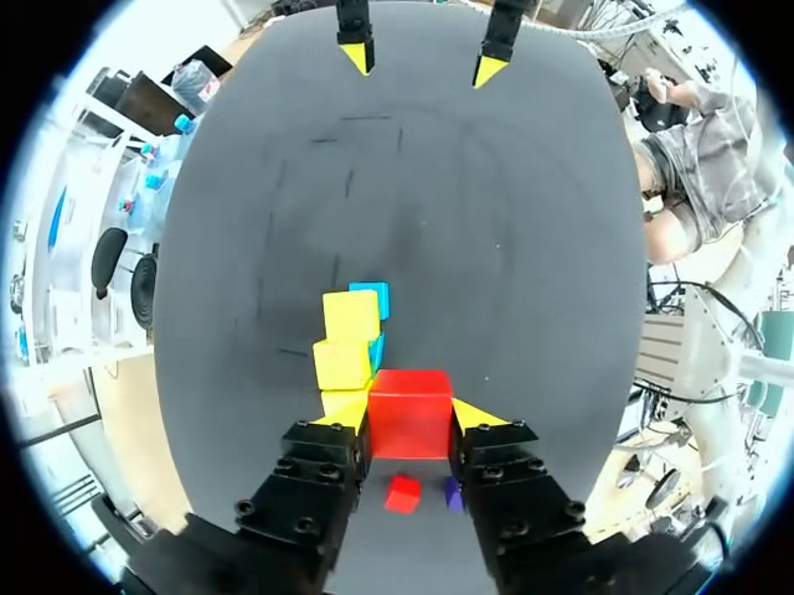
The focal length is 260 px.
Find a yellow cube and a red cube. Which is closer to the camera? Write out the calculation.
Yellow cube: at (351, 310), depth: about 15.5 cm
Red cube: at (403, 492), depth: about 21.5 cm
Comparison: 15.5 < 21.5
Closer: yellow cube
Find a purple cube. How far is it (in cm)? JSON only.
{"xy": [453, 495], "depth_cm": 21.2}
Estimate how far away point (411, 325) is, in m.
0.24
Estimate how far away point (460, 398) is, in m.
0.24
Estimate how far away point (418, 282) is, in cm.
24.2
